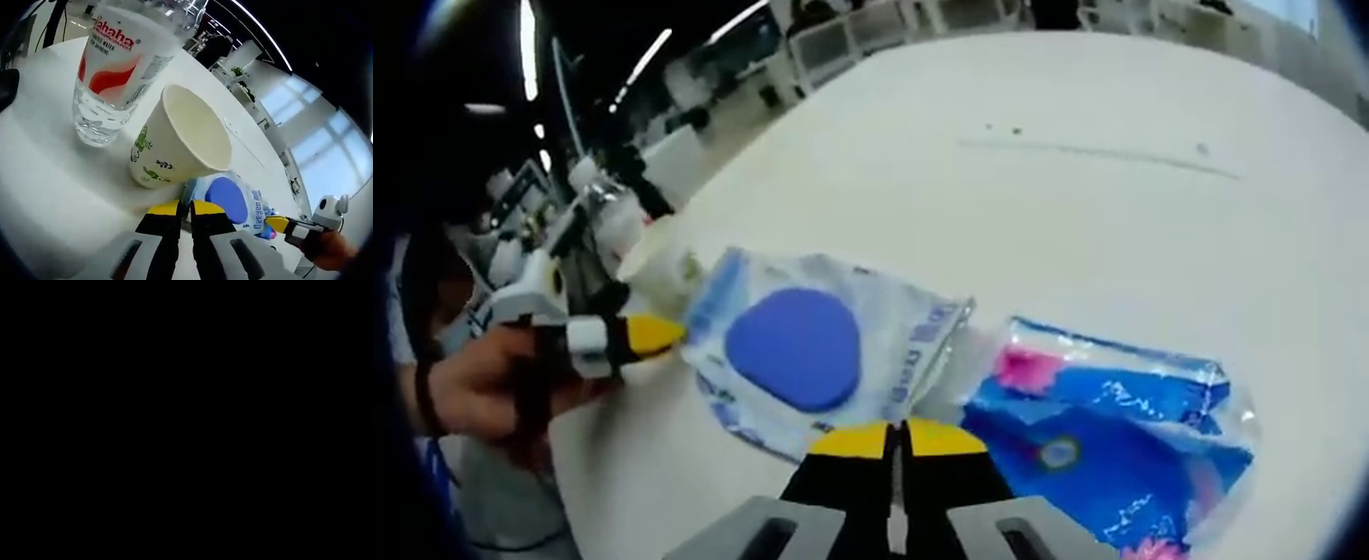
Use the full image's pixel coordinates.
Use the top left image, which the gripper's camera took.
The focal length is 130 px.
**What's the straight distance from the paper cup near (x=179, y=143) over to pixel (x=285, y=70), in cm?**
563.6 centimeters

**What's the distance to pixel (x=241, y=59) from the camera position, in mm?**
4585 millimeters

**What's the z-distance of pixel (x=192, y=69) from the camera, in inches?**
20.3 inches

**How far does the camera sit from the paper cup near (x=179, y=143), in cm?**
6.8 centimeters

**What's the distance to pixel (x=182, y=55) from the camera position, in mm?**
573 millimeters

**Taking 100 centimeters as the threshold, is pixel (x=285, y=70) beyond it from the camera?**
yes

